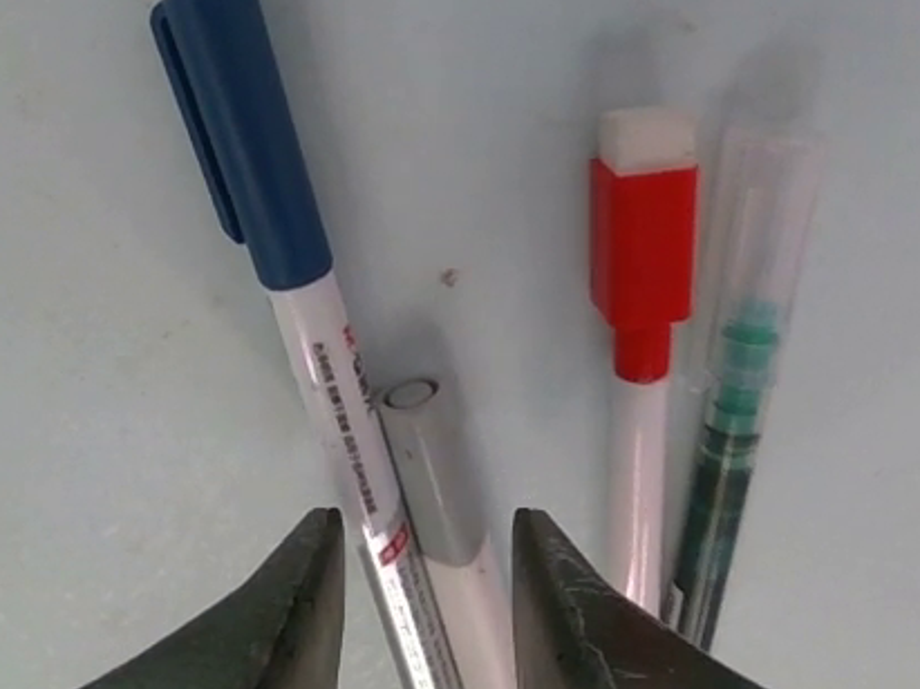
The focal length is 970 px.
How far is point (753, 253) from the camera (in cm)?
14.5
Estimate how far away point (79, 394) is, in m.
0.15
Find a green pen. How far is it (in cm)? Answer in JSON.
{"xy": [762, 186], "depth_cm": 14.0}
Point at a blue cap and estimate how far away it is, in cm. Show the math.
Location: (209, 19)
Endpoints: (193, 142), (290, 114)
Apparent span = sqrt((290 - 193)^2 + (142 - 114)^2) = 101 px
Actual span ≈ 1.3 cm
Depth = focal length * actual span / apparent span = 970 * 1.3 / 101 = 12.5 cm
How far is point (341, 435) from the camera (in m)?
0.14
